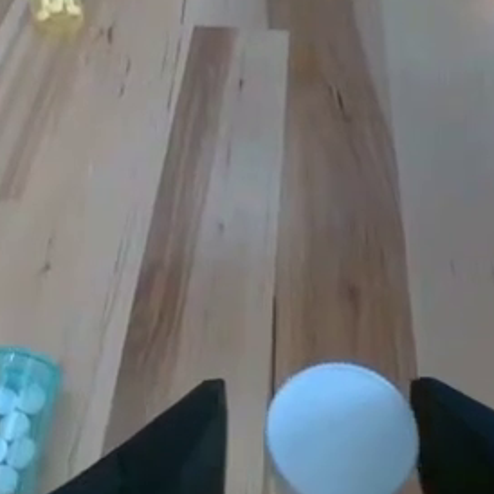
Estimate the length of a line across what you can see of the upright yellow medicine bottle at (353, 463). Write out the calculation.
Real size ≈ 2.4 cm
Opposite edges: (267, 463), (415, 463)
Size in pixels = 415 − 267 = 148 px
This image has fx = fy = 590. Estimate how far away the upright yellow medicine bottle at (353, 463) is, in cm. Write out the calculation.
Depth = focal length × real size ÷ size in pixels = 590 × 2.4 ÷ 148 = 9.6 cm
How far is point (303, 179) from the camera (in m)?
0.22
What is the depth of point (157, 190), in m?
0.21
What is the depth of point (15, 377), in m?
0.16
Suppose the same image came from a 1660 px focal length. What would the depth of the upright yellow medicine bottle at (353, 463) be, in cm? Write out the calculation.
Depth = focal length × real size ÷ size in pixels = 1660 × 2.4 ÷ 148 = 26.9 cm
